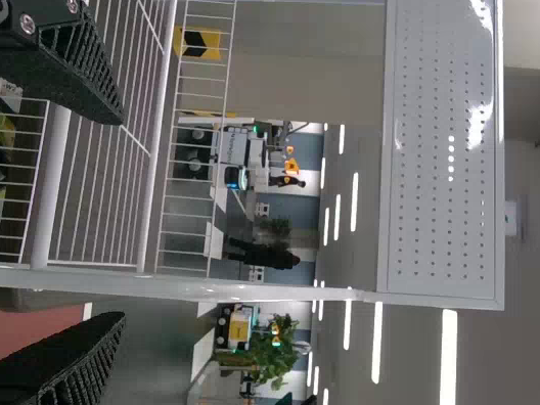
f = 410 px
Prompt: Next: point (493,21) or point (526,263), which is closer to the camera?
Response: point (493,21)

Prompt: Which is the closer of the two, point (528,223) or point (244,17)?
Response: point (244,17)

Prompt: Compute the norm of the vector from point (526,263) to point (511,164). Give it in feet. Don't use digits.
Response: two feet

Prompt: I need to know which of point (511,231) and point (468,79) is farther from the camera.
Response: point (511,231)

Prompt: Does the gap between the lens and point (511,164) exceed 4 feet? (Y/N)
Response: Y

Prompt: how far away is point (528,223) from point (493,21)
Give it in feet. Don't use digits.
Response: seven feet

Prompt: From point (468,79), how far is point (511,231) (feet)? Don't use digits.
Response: seven feet

